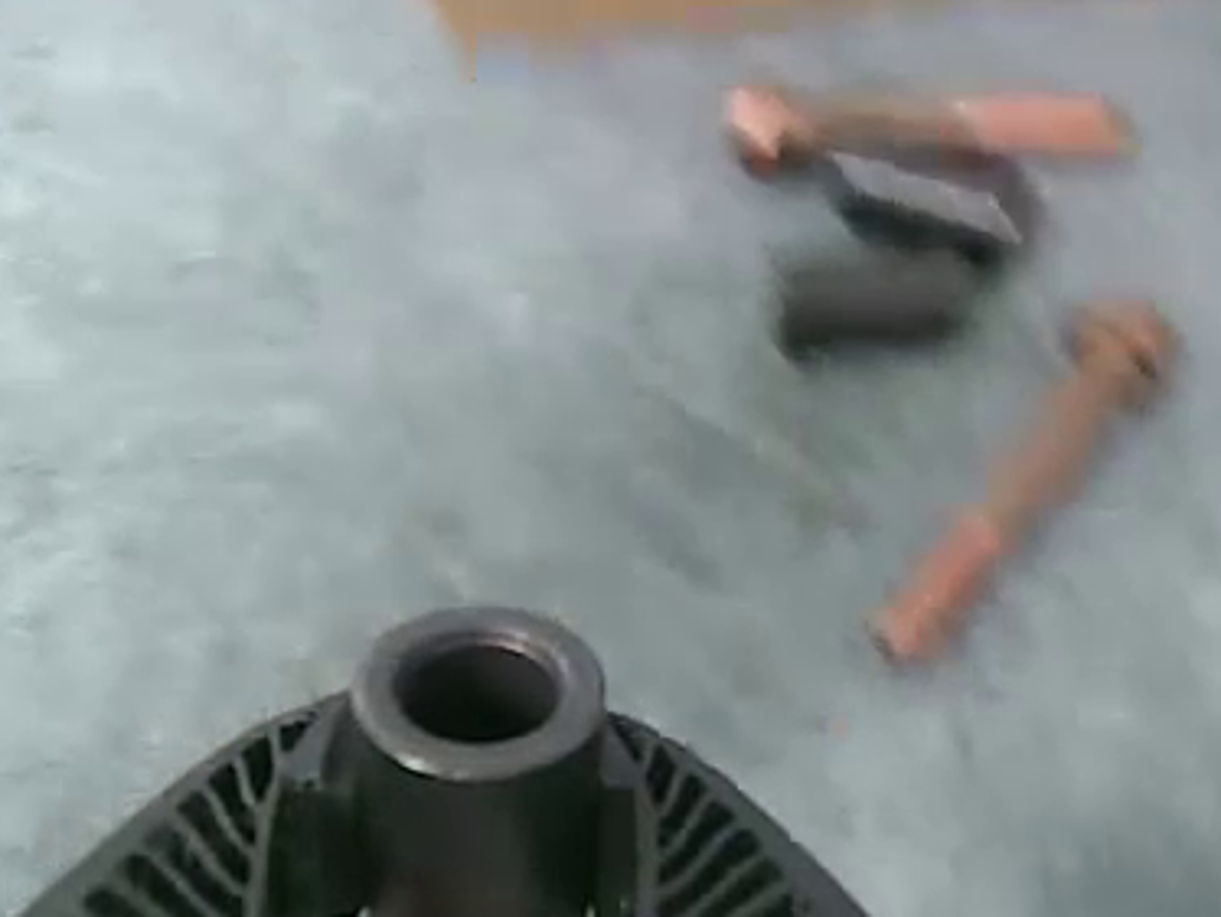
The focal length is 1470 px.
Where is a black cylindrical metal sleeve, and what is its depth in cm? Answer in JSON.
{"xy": [481, 716], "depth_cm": 12.3}
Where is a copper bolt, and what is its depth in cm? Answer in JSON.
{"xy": [1121, 341], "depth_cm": 25.5}
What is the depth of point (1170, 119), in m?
0.292
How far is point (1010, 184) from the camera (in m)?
0.273
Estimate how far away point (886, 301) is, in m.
0.267
